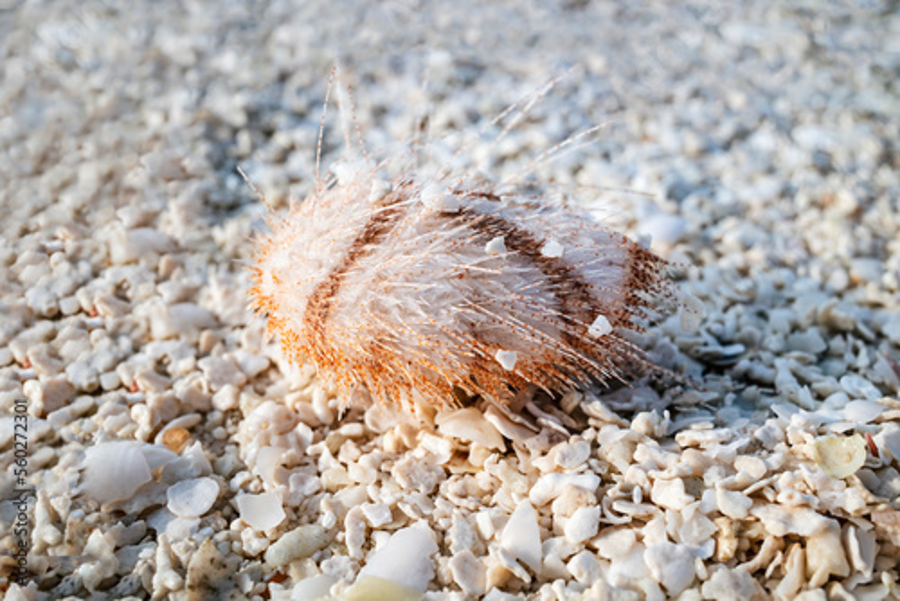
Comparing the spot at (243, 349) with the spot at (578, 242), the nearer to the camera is the spot at (578, 242).
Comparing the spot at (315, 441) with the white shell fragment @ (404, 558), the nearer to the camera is the white shell fragment @ (404, 558).
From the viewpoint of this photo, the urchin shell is 15.2 cm away.
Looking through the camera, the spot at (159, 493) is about 16.0 cm away.
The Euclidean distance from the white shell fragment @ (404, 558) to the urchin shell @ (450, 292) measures 3.5 cm.
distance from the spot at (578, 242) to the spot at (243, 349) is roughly 6.0 cm
